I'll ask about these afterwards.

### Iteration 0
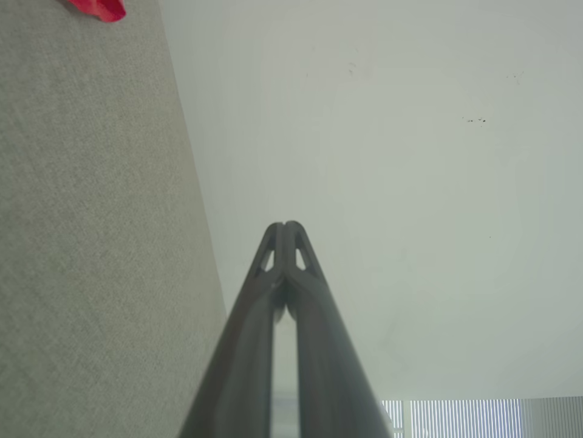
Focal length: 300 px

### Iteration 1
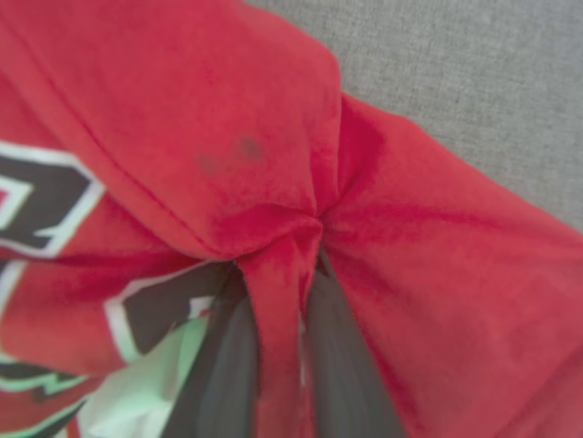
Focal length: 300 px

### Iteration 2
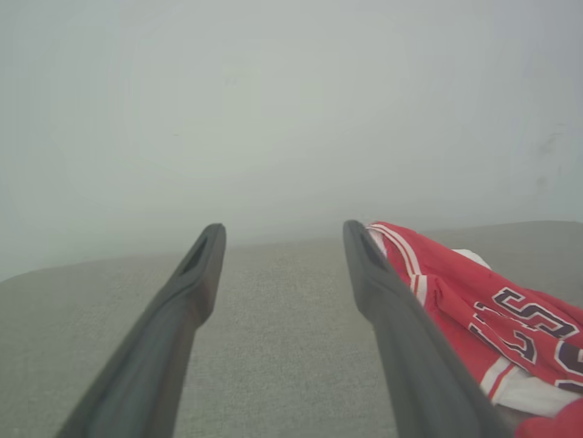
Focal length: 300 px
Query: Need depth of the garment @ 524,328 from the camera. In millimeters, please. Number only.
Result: 268
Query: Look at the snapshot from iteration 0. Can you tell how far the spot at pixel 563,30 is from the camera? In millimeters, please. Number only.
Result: 464
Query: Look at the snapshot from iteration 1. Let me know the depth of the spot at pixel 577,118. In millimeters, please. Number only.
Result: 90
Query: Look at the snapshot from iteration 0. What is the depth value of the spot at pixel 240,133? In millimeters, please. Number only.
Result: 584
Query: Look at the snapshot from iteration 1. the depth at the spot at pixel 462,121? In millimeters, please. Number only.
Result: 91
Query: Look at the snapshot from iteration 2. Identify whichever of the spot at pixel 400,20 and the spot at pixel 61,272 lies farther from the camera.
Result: spot at pixel 400,20
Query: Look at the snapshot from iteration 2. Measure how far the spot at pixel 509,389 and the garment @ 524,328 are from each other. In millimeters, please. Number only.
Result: 57
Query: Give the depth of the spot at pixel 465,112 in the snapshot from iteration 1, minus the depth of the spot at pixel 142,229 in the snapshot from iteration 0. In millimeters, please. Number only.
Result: -156
